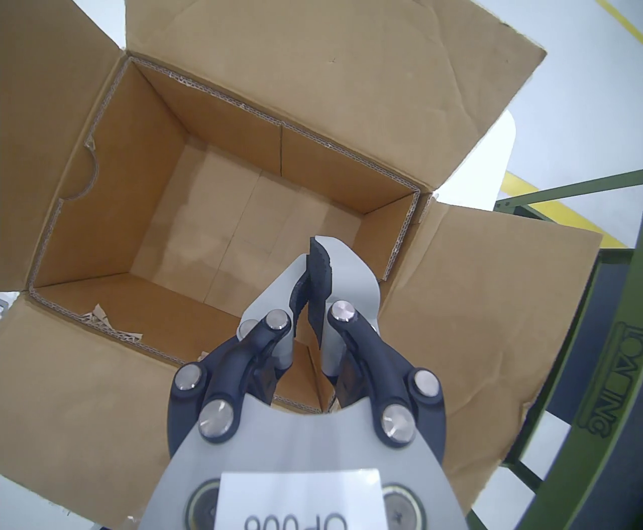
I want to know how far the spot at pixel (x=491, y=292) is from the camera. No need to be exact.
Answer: Close to 18cm.
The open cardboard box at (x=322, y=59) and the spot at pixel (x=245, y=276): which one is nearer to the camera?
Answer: That's the open cardboard box at (x=322, y=59).
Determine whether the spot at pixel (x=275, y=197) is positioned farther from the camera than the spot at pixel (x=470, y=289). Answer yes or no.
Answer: yes
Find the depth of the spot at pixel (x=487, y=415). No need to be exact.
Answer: Depth: 16cm.
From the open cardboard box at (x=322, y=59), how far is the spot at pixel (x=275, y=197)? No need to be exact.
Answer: Close to 21cm.
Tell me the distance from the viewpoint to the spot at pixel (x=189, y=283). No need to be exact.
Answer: 35cm from the camera.
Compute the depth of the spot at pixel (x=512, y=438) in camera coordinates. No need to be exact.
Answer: Roughly 15cm from the viewpoint.
